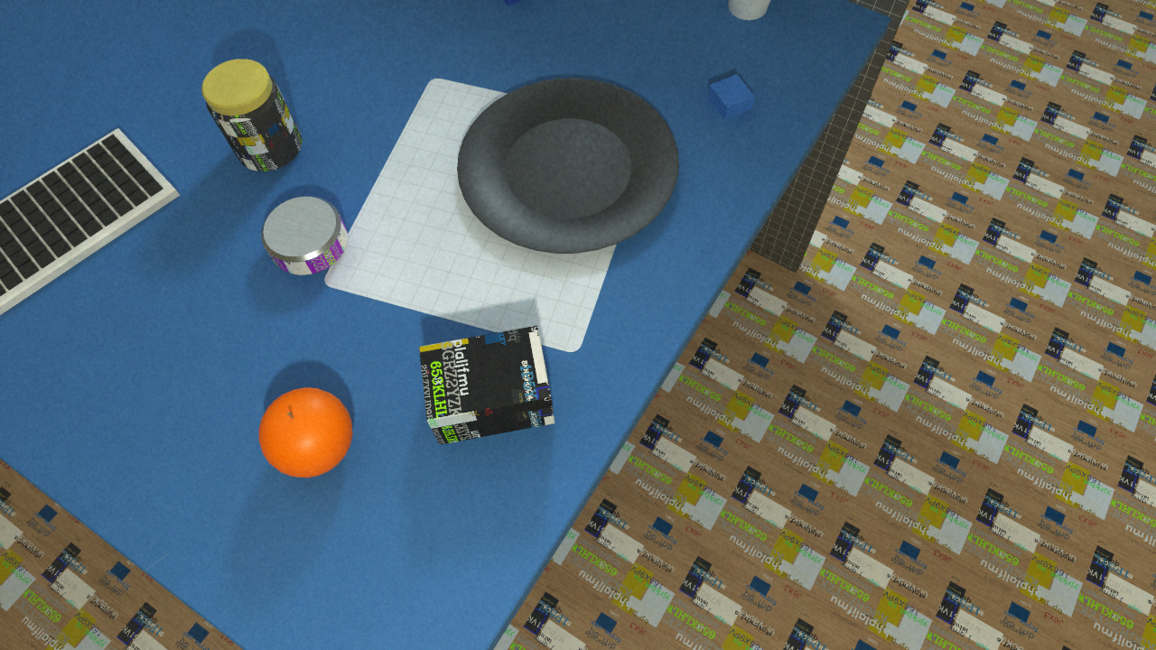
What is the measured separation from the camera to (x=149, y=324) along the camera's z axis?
0.84 meters

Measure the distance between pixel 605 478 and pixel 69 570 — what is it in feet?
2.97

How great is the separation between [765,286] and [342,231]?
924mm

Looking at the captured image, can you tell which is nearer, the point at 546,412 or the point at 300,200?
the point at 546,412

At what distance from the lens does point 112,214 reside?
891 mm

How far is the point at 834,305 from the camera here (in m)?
1.53

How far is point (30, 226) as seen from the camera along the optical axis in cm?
89.0

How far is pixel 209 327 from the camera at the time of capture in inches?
33.10

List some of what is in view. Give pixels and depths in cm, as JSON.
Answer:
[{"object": "box", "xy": [486, 385], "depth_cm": 73.1}, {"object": "block", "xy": [731, 97], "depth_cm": 94.1}]

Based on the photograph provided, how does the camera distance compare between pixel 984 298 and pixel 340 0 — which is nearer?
pixel 340 0

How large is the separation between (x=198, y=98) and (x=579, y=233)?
20.36 inches

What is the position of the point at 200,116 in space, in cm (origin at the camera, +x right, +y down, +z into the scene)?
(-46.0, -25.4, 97.8)

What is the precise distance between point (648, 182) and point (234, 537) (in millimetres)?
554

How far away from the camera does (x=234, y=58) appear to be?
1.02m

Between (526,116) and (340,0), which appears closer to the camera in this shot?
(526,116)

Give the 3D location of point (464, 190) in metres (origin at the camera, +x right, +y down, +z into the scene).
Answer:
(-0.126, -0.150, 0.896)

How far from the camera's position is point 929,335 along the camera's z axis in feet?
4.91

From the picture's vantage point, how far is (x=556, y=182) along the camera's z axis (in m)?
0.91
